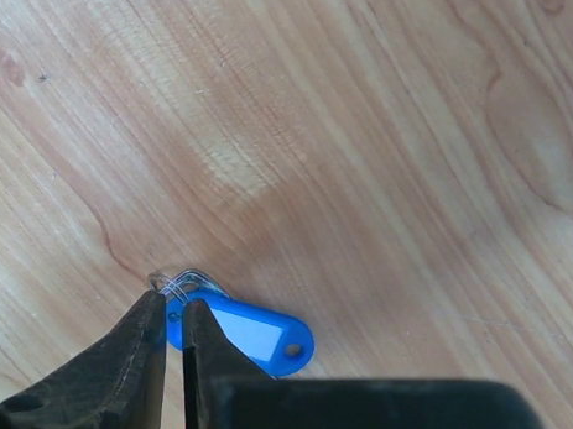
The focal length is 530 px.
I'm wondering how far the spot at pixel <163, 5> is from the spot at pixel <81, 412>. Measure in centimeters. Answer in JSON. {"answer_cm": 10.0}
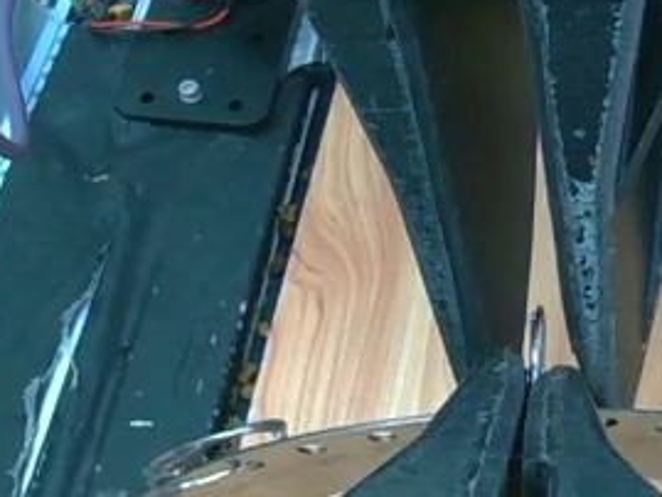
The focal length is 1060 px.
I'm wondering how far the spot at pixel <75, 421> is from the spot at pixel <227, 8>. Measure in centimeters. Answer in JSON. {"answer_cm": 20.5}
